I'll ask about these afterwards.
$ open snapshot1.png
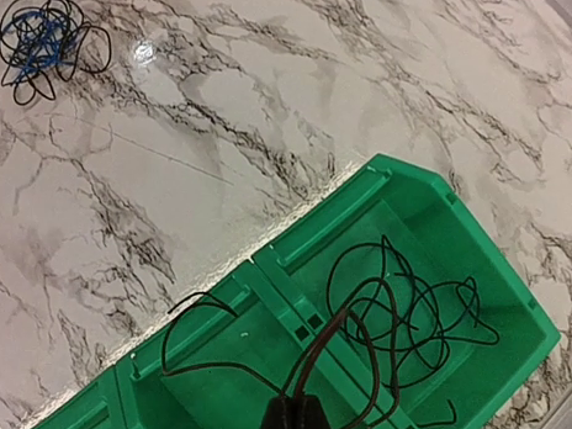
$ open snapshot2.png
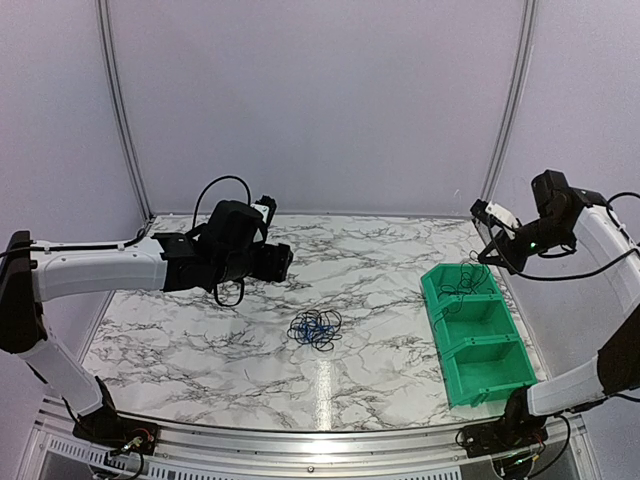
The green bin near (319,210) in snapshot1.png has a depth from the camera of 11.3 in.
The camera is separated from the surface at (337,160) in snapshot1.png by 13.1 in.
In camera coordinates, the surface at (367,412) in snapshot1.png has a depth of 8.5 in.
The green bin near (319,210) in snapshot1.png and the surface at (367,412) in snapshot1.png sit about 5.3 in from each other.
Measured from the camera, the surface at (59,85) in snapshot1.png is 13.3 in away.
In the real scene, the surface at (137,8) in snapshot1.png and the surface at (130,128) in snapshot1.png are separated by 5.0 in, point to point.
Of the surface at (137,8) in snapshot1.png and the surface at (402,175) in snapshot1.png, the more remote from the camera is the surface at (137,8) in snapshot1.png.
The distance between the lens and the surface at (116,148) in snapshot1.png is 12.9 in.
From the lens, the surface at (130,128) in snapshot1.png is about 13.0 in away.
